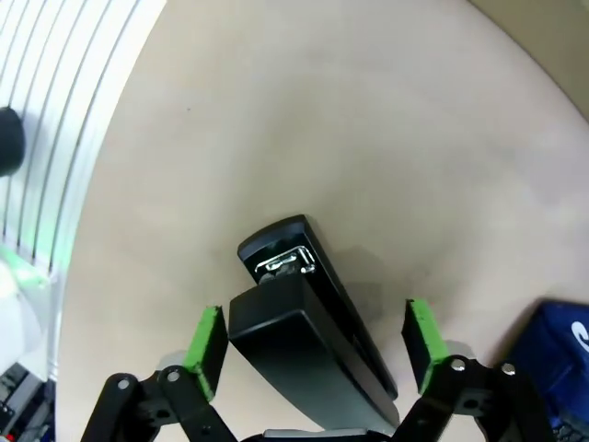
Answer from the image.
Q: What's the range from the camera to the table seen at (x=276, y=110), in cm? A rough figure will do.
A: 12 cm.
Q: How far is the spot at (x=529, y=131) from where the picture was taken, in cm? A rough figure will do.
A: 12 cm.
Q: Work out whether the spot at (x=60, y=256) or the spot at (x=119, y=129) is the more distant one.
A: The spot at (x=60, y=256).
